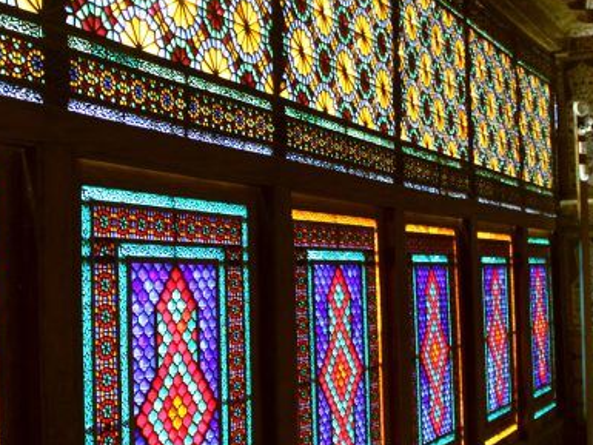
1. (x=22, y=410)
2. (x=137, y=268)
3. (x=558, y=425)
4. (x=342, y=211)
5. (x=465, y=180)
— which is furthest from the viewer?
(x=558, y=425)

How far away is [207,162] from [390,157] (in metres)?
1.74

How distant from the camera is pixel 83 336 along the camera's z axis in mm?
2681

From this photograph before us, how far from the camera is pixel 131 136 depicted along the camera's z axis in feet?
9.37

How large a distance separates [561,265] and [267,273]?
525 centimetres

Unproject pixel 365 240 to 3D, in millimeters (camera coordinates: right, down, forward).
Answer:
(327, 87, 4580)

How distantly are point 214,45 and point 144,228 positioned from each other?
76 centimetres

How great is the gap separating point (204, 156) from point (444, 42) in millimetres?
2892

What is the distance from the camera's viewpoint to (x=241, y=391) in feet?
11.3

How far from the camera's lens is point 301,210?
3973 millimetres

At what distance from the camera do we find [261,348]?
360 cm

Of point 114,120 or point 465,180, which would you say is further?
point 465,180

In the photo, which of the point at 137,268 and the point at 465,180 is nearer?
the point at 137,268

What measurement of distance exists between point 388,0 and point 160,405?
2753 millimetres

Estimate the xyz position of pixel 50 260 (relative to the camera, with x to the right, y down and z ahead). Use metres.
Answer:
(-0.64, 0.10, 2.53)

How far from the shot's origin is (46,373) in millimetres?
2489

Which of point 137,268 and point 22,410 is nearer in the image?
point 22,410

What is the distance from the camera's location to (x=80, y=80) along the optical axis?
2.69m

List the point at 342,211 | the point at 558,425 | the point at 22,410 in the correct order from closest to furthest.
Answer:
the point at 22,410
the point at 342,211
the point at 558,425

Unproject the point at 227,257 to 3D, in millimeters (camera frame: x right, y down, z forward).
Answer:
(-245, 125, 3443)

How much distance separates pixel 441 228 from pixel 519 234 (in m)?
1.62

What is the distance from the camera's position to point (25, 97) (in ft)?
8.24

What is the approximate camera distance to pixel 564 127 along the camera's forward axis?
336 inches
